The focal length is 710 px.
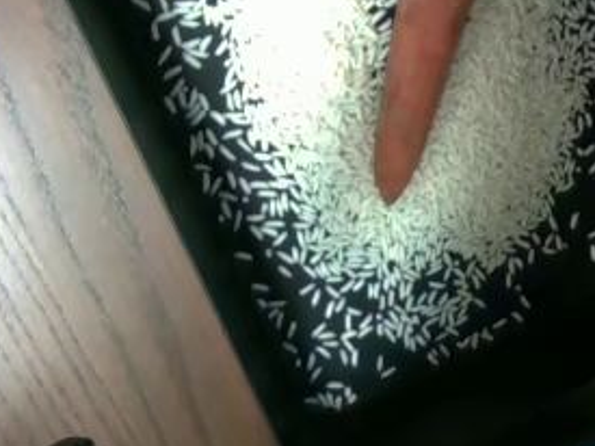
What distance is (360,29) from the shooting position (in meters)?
0.242

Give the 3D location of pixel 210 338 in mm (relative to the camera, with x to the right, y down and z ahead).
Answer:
(-30, 42, 266)

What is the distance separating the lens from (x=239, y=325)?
25.9 centimetres

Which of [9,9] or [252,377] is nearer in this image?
[9,9]

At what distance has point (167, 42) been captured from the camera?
0.777 feet

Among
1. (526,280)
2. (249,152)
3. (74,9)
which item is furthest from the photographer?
(526,280)

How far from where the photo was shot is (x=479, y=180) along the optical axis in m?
0.260

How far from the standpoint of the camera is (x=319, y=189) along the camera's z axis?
0.832ft

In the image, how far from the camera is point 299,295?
263 mm

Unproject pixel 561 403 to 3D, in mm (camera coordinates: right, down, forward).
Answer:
(115, 79, 291)

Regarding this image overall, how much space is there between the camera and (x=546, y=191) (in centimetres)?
26.4

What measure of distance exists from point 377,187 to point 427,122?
30 mm

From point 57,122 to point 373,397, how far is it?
149mm

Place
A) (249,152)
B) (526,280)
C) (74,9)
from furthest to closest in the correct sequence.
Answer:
1. (526,280)
2. (249,152)
3. (74,9)

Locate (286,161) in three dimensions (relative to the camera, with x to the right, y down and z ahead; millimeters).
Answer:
(-3, -21, 250)

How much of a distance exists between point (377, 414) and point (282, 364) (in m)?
0.043

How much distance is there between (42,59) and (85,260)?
0.066 metres

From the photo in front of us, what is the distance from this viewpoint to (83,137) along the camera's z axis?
0.244 m

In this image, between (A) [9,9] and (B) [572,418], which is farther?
(B) [572,418]

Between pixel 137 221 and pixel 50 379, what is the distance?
6.4cm

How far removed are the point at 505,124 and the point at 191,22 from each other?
0.380 feet

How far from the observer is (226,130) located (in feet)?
0.804
